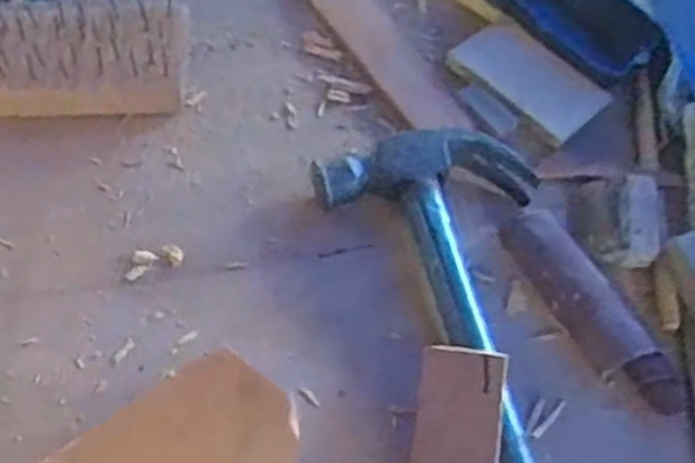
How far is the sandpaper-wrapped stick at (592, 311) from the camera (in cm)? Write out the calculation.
Edges: (514, 213), (673, 415)
Physical span ~ 13.8 cm
Span in the image = sqrt((673 - 514)**2 + (415 - 213)**2) = 257 px
Focal length ~ 860 px
Distance from the camera = focal length * physical span / span in the image = 860 * 13.8 / 257 = 46.2 cm
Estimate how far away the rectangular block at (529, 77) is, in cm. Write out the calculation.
Edges: (468, 37), (587, 123)
Physical span ~ 8.9 cm
Span in the image = sqrt((587 - 468)**2 + (123 - 37)**2) = 147 px
Distance from the camera = focal length * physical span / span in the image = 860 * 8.9 / 147 = 52.1 cm
